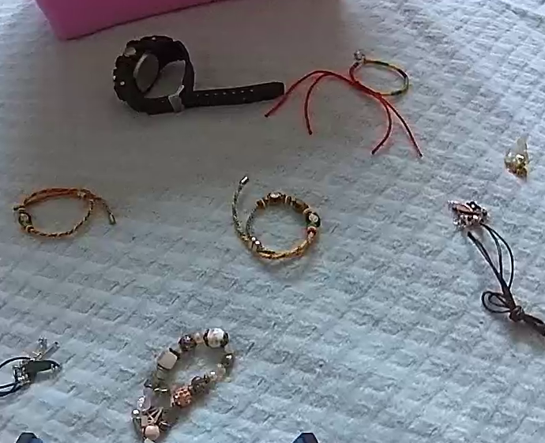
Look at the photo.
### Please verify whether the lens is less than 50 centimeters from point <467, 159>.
yes

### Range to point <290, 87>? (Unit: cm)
39.4

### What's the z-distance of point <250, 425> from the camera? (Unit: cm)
26.6

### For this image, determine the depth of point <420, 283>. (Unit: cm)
30.9

